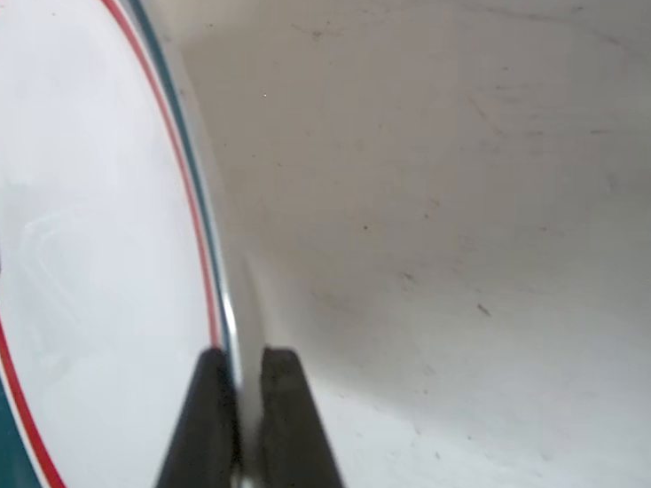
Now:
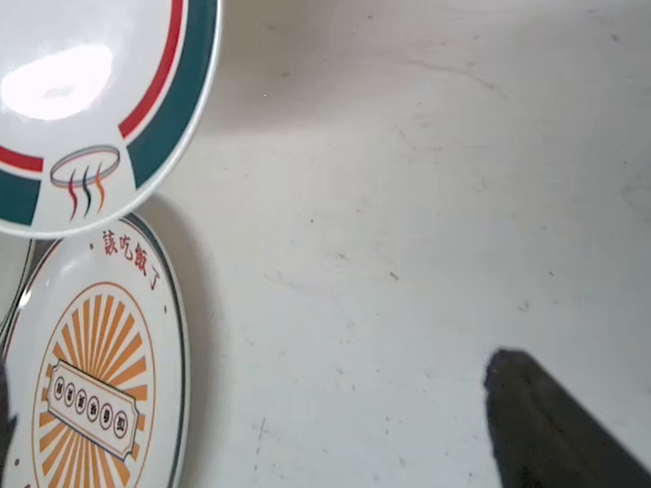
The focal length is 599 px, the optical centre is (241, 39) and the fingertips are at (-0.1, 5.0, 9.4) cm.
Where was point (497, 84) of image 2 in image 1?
[623, 38]
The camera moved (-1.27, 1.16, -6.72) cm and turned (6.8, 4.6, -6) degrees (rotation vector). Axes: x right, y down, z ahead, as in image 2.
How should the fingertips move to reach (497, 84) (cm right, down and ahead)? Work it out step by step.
In image 1: (623, 38)
Lens distortion: small
Corrected for the turn = (623, 38) rotated by (-6.8, -4.6, 6) degrees = (557, 144)
Parallax in x = 557 - 497 = 60 px
Pixels from centre = 557 - 241 = 316 px
Depth = (focal length × move right - pixels from centre × move ahead) / parallax = (599 × (-1.27) - 316 × (-6.72)) / 60 = (-760.73 - (-2123.52)) / 60 = 1362.79 / 60 = 22.7 cm
Right of the camera = (x - centre x) × depth / focal length = (497 - 241) × 22.7 / 599 = 9.7 cm
Down from the camera = (y - centre y) × depth / focal length = (84 - 39) × 22.7 / 599 = 1.7 cm
Offset = (right, down, depth) - fingertips = (9.7, 1.7, 22.7) - (-0.1, 5.0, 9.4) = (9.8, -3.3, 13.3) cm
Between the fingers? no
